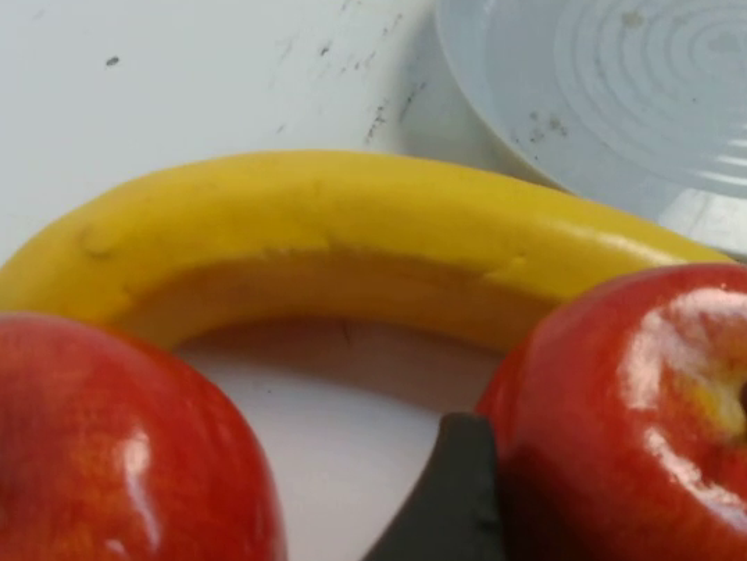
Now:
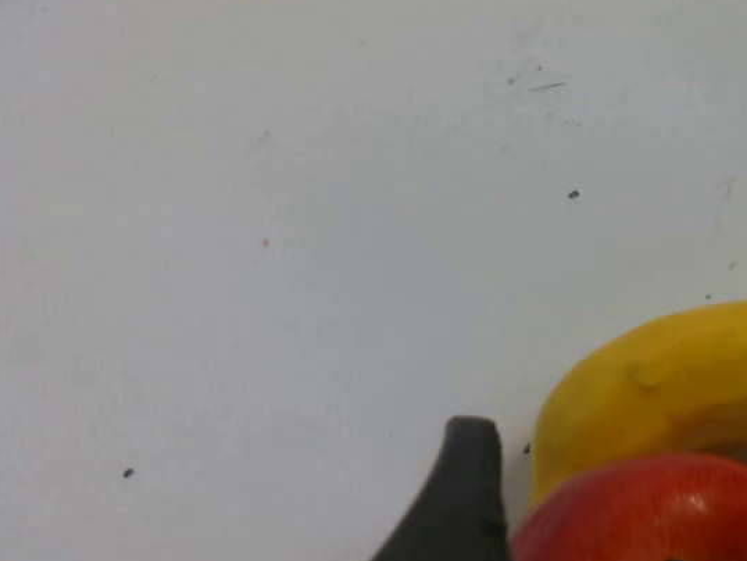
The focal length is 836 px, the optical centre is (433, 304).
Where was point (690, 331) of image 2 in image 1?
[163, 185]
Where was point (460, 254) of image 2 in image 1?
out of view
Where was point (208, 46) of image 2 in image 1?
out of view
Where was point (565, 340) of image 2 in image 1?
hidden
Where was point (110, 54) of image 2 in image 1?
out of view
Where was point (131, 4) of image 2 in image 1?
out of view
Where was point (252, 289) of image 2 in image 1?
out of view
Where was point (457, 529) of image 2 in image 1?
on the gripper
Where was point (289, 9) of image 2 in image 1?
out of view
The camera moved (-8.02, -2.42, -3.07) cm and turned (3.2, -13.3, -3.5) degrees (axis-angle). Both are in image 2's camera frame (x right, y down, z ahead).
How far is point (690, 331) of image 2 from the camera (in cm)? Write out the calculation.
In image 1: (163, 185)
Lens distortion: small
With the camera's turn undone = (163, 185) rotated by (-3.2, 13.3, 3.5) degrees = (373, 227)
Disparity in x = 373 - 690 = -317 px
Pixels from centre = 373 - 433 = -60 px
Depth = (focal length × move right - pixels from centre × move ahead) / disparity = (836 × (-8.02) - (-60) × (-3.07)) / (-317) = (-6704.72 - 184.2) / (-317) = -6888.92 / (-317) = 21.7 cm
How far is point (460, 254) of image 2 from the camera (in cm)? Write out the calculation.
In image 1: out of view, so can't triangulate
Estimated depth ≈ 29.3 cm
